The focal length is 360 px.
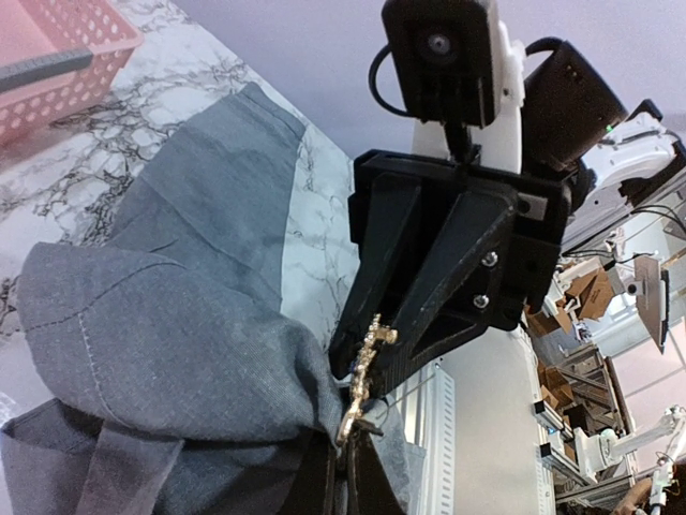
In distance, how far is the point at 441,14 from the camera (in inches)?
3.61

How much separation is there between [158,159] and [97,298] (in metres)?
0.204

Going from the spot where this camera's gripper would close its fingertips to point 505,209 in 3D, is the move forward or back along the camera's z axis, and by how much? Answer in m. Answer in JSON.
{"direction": "forward", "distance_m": 0.026}

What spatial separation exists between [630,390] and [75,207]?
3685mm

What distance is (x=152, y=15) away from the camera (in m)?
0.400

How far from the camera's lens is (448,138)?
138mm

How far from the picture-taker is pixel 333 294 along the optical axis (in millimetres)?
385

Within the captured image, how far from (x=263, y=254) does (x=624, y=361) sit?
137.04 inches

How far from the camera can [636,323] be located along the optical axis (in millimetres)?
3206

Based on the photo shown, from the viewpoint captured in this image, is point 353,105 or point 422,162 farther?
point 353,105

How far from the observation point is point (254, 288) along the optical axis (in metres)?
0.306

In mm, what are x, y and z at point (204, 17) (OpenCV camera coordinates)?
(-241, -414, 527)

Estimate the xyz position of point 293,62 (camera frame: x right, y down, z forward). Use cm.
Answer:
(-7.9, -31.7, 55.7)

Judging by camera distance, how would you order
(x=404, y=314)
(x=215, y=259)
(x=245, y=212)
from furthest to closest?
(x=245, y=212), (x=215, y=259), (x=404, y=314)

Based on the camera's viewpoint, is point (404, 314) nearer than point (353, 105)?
Yes

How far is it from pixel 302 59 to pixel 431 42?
526 millimetres

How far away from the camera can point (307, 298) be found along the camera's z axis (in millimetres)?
353

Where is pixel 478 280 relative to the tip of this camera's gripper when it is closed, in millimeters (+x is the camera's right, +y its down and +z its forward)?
(55, -41, 46)

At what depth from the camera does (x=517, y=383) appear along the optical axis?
0.690 metres

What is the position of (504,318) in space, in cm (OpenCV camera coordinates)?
(7.4, 3.0, 15.2)

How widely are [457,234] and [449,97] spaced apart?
1.82 inches

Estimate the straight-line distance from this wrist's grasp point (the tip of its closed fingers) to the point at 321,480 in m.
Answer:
0.028

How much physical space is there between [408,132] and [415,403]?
423 millimetres

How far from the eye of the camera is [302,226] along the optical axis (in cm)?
40.5

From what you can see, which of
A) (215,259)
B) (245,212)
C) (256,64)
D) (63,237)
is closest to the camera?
(63,237)

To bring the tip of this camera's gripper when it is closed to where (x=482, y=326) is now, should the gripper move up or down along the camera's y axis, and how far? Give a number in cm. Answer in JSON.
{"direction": "up", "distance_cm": 2.0}

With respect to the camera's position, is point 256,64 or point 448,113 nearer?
point 448,113
